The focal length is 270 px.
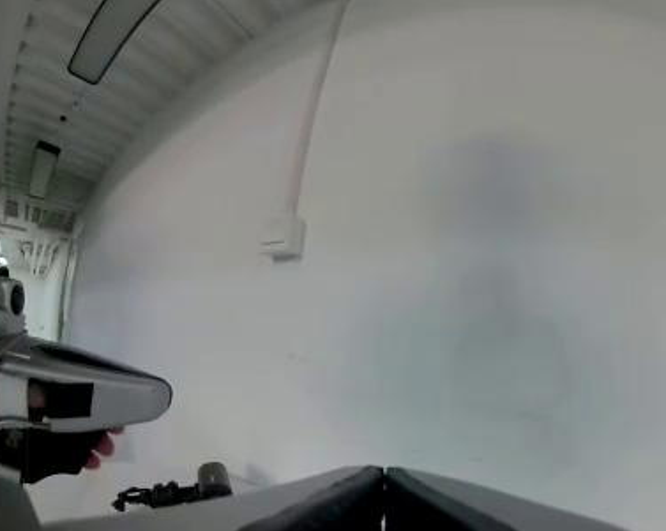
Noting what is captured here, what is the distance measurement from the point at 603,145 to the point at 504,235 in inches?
10.85

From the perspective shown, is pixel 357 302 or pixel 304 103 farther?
pixel 304 103

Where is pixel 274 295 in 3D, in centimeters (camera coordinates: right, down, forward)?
(-13.4, 6.6, 61.9)

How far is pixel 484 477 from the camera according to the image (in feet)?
0.93

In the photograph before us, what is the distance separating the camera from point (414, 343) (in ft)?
1.38

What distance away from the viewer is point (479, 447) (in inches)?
12.11

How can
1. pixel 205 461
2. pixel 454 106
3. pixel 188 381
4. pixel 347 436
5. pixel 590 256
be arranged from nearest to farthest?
pixel 590 256
pixel 347 436
pixel 454 106
pixel 205 461
pixel 188 381

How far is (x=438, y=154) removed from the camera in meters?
0.50

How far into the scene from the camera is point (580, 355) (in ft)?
0.90

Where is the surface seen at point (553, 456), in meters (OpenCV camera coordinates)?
(0.326, 0.271, 0.242)

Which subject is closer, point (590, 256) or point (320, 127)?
point (590, 256)

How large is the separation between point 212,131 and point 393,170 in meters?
0.86

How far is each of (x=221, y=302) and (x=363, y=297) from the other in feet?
1.40

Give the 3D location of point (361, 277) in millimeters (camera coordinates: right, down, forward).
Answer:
(53, 23, 511)

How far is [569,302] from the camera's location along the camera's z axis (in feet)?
1.00

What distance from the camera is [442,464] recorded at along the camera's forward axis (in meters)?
0.33

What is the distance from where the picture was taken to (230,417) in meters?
0.61

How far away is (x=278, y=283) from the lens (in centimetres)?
62.3

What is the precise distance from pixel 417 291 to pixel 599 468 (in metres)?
0.42

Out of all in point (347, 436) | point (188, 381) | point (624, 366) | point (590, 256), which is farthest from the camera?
point (188, 381)

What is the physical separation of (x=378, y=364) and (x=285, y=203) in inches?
17.62

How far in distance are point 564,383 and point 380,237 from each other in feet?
1.34

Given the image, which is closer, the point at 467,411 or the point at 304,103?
the point at 467,411
